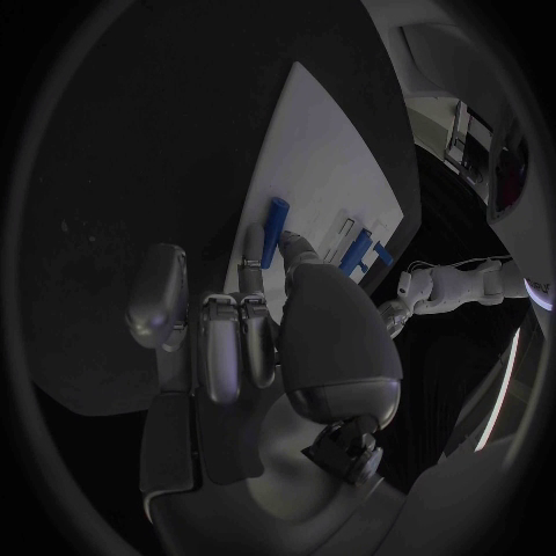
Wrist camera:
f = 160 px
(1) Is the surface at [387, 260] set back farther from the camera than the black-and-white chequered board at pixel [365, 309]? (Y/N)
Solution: I'd need a view that shows the black-and-white chequered board, and this one doesn't.
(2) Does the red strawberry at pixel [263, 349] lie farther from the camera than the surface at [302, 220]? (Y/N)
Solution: I'd need a view that shows the red strawberry, and this one doesn't.
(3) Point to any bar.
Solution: [275, 229]
